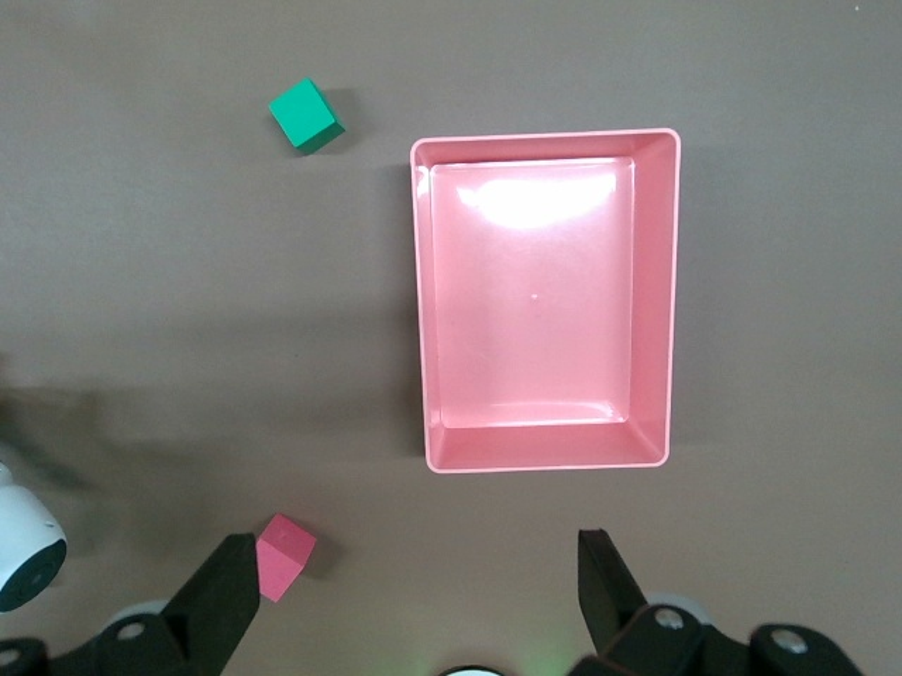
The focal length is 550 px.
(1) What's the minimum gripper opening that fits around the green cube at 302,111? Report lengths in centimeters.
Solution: The green cube at 302,111: about 5.0 cm.
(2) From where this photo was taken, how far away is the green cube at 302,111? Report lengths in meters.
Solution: About 0.527 m.
